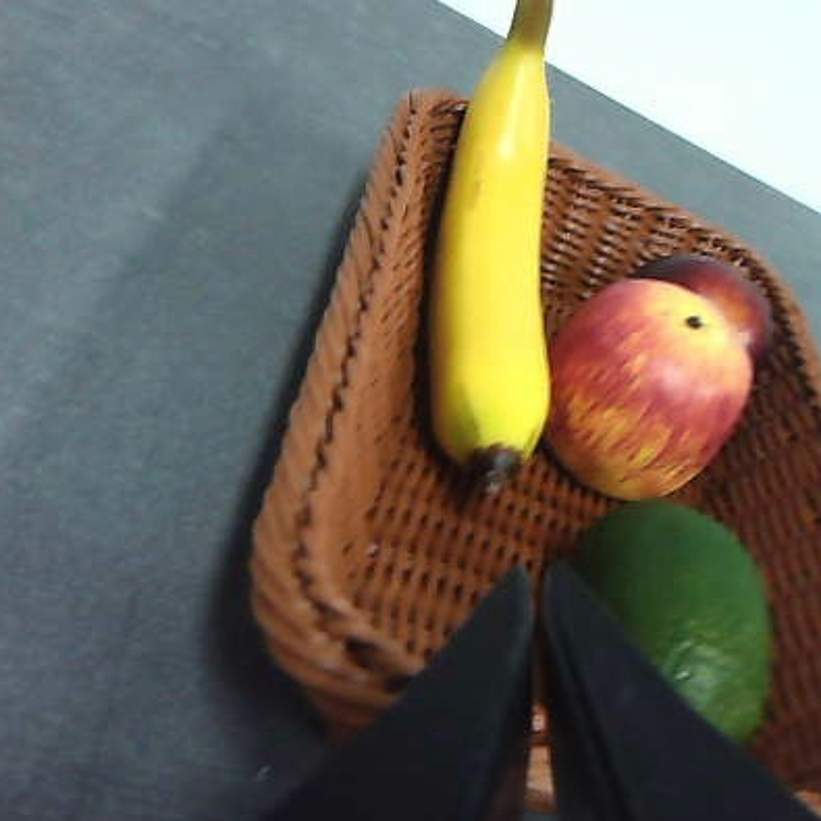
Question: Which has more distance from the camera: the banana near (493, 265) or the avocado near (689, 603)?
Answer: the banana

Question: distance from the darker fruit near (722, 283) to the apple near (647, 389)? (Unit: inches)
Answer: 3.3 in

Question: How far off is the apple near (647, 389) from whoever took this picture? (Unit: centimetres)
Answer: 30.0 cm

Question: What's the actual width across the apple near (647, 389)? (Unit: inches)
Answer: 3.0 in

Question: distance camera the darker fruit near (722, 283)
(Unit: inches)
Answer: 14.3 in

